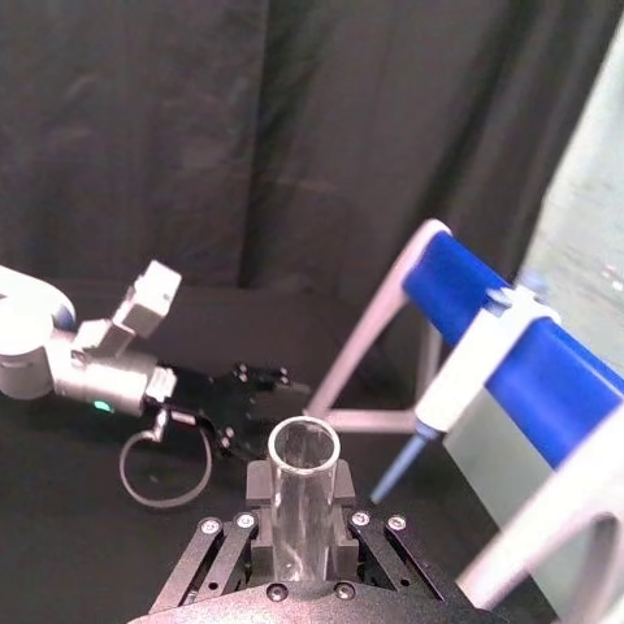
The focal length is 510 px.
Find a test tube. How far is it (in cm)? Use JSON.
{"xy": [304, 447], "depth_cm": 16.3}
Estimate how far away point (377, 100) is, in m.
0.772
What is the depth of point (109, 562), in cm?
43.6
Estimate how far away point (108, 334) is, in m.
0.396
